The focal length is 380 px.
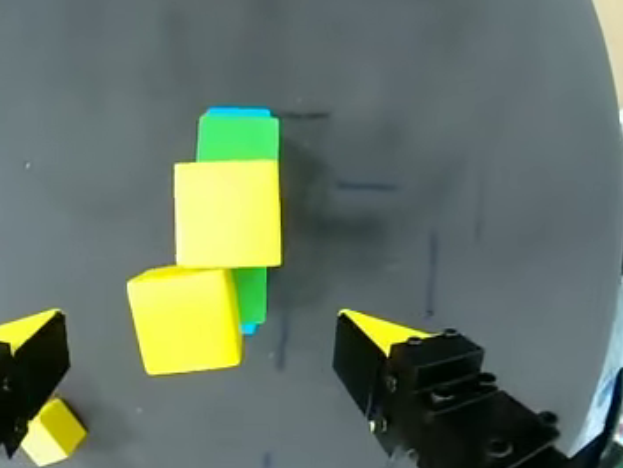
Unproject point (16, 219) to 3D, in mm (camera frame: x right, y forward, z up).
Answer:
(-171, 170, 3)

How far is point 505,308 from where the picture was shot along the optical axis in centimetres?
22.0

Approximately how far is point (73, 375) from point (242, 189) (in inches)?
6.83

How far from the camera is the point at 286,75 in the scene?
0.191 meters

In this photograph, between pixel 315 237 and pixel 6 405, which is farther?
pixel 315 237

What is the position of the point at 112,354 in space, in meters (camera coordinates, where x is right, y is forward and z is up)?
(-0.108, 0.183, -0.073)

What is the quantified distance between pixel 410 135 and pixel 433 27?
0.076 m

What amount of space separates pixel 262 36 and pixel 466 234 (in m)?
0.165

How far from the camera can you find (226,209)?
10.3 cm

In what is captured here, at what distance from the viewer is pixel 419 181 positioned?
20.5cm

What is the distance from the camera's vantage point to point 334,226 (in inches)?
7.84

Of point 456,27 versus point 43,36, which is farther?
point 456,27

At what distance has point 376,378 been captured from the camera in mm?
88

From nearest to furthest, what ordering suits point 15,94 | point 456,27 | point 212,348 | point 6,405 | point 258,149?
point 6,405
point 212,348
point 258,149
point 15,94
point 456,27

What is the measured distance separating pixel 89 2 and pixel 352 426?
1.022 ft

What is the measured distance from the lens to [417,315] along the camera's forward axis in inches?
8.24

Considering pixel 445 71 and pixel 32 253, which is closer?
pixel 32 253

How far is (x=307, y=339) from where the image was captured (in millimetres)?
200

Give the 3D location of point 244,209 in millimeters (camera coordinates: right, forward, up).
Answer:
(-19, 104, 7)

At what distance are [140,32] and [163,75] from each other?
0.033 metres

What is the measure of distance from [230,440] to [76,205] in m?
0.166

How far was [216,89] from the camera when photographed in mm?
186

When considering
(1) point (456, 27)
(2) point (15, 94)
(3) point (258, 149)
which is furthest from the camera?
(1) point (456, 27)
